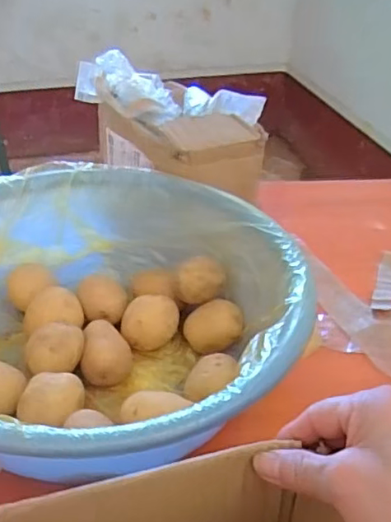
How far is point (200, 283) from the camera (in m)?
0.503
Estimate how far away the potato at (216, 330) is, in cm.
52.1
